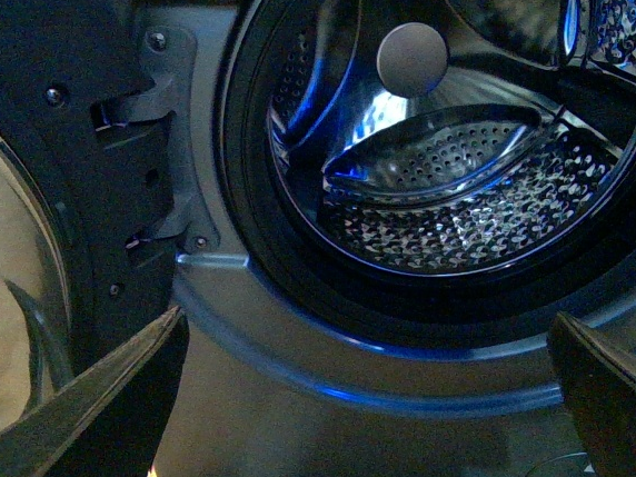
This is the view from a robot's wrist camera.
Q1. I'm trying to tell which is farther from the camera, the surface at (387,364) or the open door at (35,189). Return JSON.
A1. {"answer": "surface at (387,364)"}

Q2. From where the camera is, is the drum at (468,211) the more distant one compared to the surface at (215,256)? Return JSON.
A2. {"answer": true}

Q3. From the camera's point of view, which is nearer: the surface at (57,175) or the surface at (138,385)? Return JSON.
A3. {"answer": "surface at (138,385)"}

